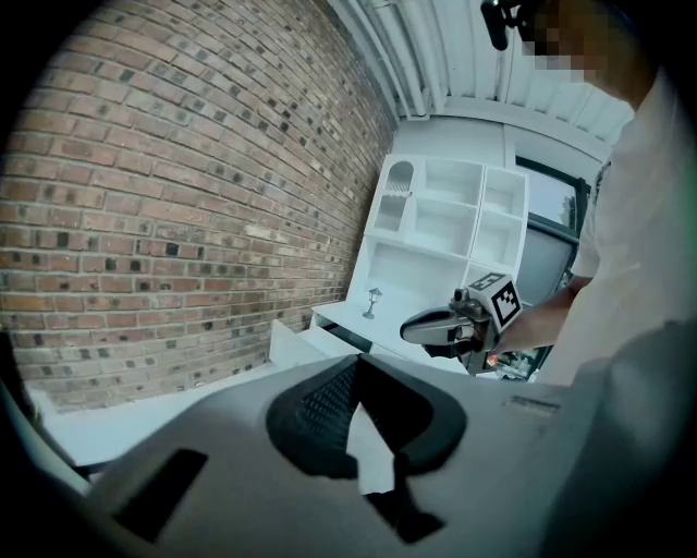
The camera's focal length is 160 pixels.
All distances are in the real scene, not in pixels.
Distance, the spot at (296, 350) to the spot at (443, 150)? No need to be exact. around 1871mm
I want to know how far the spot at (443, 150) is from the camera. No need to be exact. around 1159mm
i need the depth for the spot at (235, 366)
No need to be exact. around 687mm
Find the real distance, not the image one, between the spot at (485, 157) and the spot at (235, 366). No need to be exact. around 2321mm
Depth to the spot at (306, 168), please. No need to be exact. around 718mm
